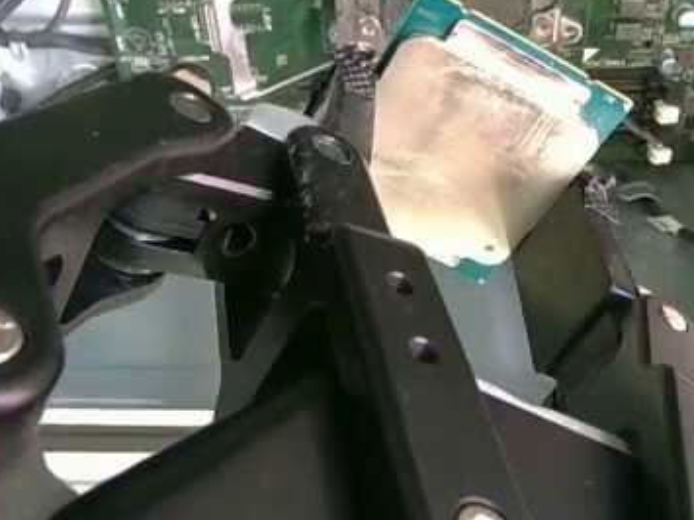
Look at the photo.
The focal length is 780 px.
i need the depth for pixel [569, 182]
Reply in plain English.
14.5 cm from the camera.
i need the depth for pixel [661, 388]
Reply in plain English.
9.6 cm from the camera.
i need the depth for the small square silver-topped cpu at [481, 149]
Reply in plain English.
14.3 cm from the camera.
i need the depth for pixel [12, 260]
Reply in plain English.
7.1 cm from the camera.
i need the depth for pixel [331, 126]
Reply in plain English.
13.1 cm from the camera.
i need the depth for pixel [264, 431]
Reply in plain English.
7.2 cm from the camera.
Check whether the distance from the camera to pixel [632, 483] exceeds 10 cm.
no
please estimate depth for pixel [364, 431]
Reply in plain English.
Around 7.2 cm.
